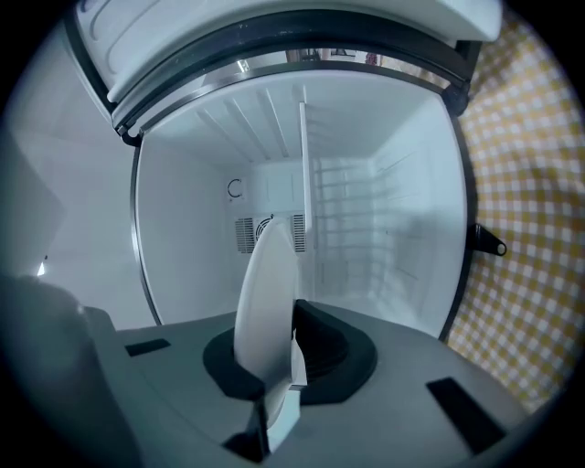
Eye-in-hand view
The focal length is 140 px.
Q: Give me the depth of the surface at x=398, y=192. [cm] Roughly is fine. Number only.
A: 20
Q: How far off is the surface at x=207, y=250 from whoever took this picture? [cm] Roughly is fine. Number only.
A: 28
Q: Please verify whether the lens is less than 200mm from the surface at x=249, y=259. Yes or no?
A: no
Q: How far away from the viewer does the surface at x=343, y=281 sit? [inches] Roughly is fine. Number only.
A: 12
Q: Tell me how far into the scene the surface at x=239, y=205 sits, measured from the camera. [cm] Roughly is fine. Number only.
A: 32
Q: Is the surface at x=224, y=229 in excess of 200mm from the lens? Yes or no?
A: yes
